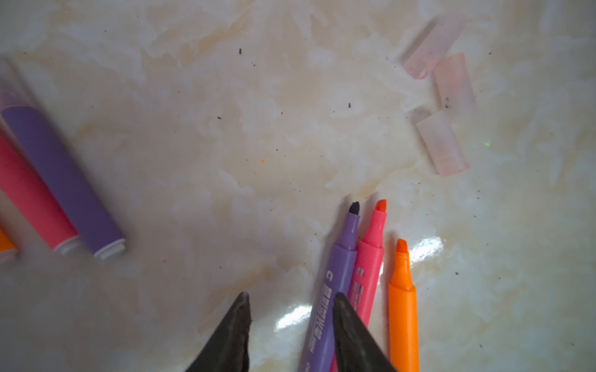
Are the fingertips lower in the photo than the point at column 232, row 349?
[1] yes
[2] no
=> [2]
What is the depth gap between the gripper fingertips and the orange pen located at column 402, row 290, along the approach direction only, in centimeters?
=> 2.1 centimeters.
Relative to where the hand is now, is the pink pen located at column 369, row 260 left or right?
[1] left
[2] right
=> [2]
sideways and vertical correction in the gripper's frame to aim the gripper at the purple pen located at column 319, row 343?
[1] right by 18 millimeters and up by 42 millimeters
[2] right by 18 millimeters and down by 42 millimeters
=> [2]
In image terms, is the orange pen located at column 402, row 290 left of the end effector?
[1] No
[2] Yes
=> [1]
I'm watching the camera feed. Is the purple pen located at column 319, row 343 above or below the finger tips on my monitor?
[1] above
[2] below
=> [2]
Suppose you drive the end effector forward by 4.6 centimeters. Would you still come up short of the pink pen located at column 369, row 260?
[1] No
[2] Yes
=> [1]
